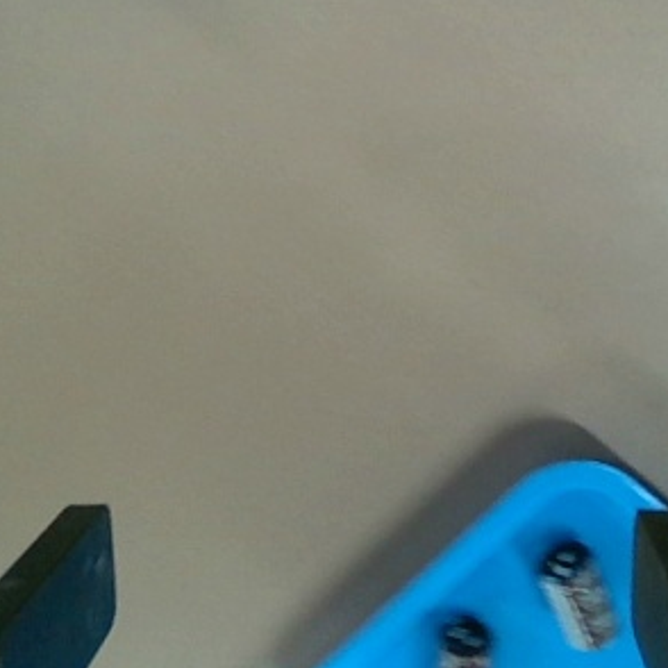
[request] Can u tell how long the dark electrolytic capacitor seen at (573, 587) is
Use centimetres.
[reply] 5.4 cm
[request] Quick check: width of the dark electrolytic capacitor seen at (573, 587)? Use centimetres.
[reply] 3.0 cm
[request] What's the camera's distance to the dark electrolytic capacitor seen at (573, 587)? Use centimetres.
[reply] 43.3 cm
